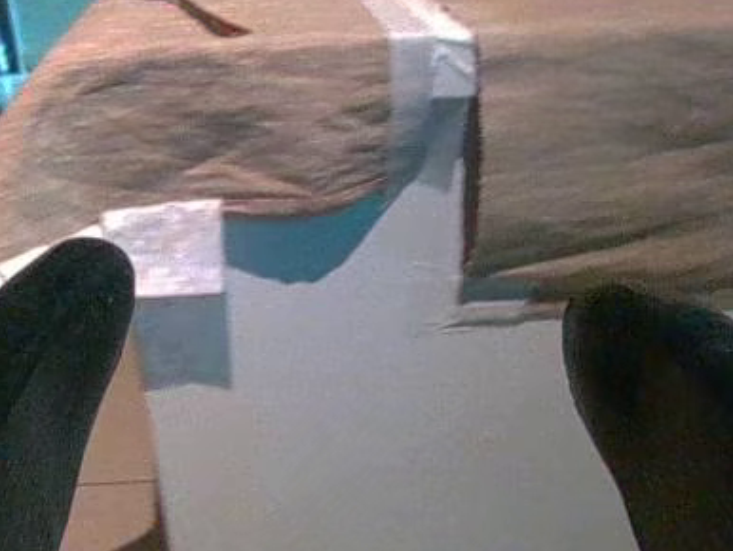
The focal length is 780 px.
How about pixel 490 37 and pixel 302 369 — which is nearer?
pixel 490 37

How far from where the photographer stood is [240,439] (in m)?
0.53

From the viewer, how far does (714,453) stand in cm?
7.9

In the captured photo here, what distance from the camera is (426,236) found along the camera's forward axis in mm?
460

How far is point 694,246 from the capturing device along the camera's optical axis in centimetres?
44.2

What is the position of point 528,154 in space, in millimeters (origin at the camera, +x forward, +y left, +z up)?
(412, -84, 63)

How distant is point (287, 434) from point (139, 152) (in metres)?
0.23

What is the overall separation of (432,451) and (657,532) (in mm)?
467

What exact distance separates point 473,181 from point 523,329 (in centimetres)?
11.5

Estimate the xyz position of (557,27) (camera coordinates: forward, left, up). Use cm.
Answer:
(39.3, -9.4, 12.4)

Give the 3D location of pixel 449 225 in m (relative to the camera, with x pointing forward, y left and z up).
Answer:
(0.457, -0.047, 0.030)

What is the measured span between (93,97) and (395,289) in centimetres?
21.0

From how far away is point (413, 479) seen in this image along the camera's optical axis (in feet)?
1.84

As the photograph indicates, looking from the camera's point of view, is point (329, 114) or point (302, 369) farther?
point (302, 369)

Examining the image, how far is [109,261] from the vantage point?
0.10 m

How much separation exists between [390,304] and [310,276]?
53 mm

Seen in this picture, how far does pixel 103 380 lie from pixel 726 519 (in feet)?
0.23

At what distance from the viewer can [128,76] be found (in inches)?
14.47

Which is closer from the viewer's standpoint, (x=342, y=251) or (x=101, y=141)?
(x=101, y=141)

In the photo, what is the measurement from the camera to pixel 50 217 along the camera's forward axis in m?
0.38

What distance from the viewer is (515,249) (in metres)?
0.45
